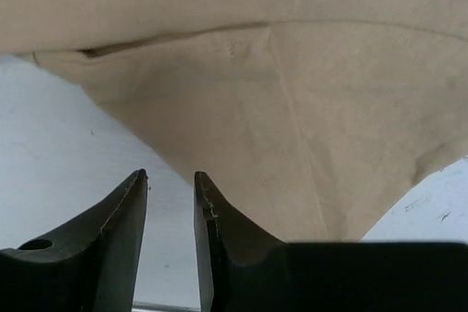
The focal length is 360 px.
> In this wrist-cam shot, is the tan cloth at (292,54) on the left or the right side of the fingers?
right
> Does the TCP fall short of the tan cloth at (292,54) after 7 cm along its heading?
no
